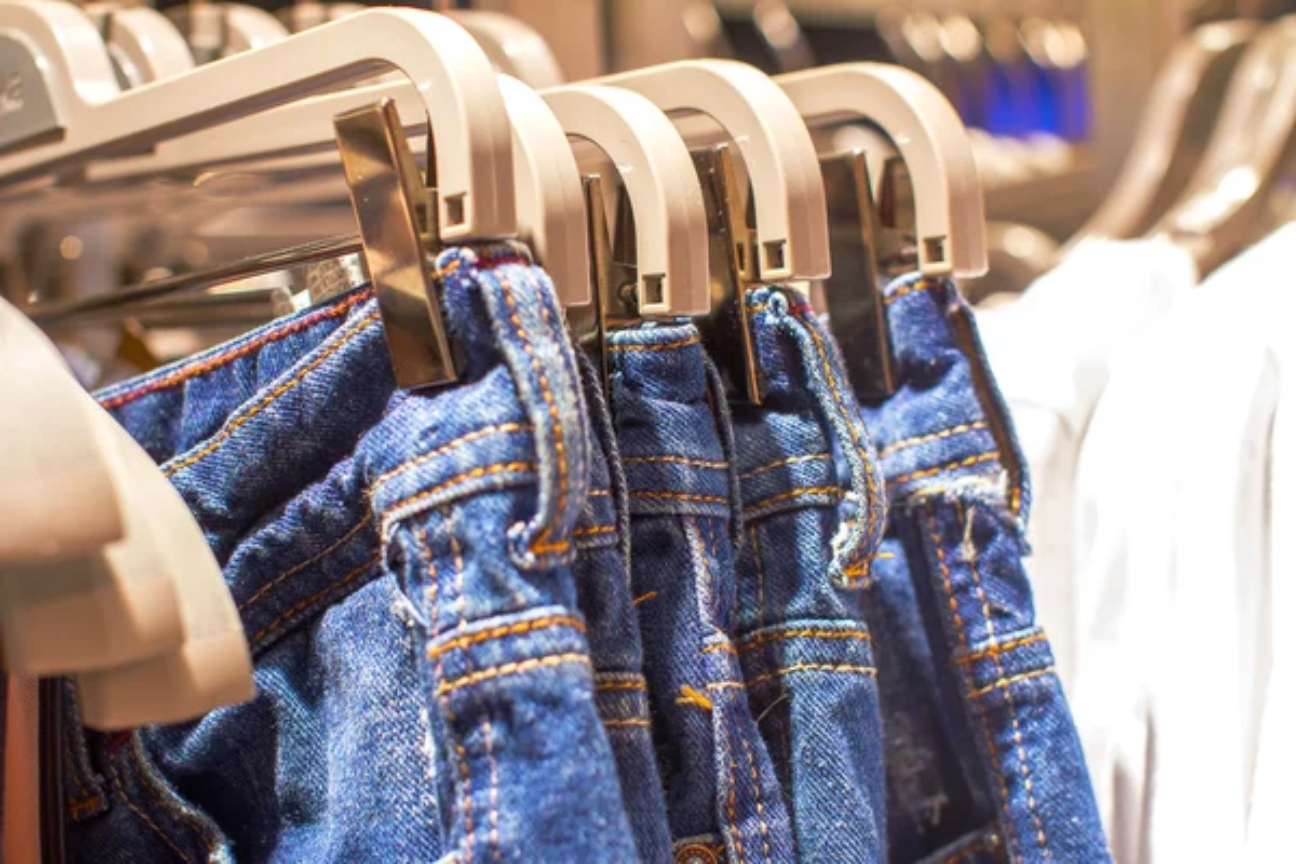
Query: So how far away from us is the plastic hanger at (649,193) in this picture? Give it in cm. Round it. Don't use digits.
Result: Forty centimetres.
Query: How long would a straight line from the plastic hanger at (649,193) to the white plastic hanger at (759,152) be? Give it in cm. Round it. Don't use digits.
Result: Three centimetres.
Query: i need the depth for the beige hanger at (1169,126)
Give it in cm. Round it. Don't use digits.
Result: Sixty-nine centimetres.
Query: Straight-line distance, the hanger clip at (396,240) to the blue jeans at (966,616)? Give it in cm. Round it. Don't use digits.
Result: Sixteen centimetres.
